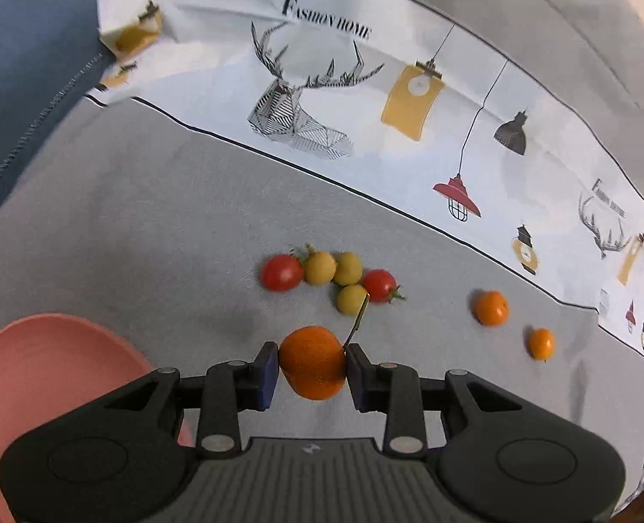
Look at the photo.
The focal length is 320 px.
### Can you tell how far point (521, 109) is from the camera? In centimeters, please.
It's roughly 36.9 cm from the lens.

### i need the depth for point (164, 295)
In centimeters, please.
Looks like 22.7 cm.

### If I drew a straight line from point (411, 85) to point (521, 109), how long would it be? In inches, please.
Best guess: 6.9 in.

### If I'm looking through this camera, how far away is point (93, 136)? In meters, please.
About 0.241 m.

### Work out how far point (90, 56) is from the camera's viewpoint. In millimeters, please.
It's roughly 244 mm from the lens.

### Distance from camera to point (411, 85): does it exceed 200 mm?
Yep.

